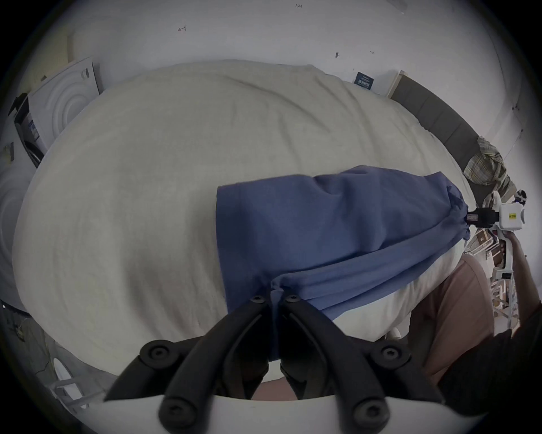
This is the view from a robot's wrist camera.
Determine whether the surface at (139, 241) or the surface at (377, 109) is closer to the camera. surface at (139, 241)
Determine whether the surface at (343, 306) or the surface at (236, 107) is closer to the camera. surface at (343, 306)
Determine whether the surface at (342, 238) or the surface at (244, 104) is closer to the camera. surface at (342, 238)
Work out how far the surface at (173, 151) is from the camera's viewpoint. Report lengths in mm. 166
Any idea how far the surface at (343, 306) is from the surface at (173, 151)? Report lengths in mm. 260
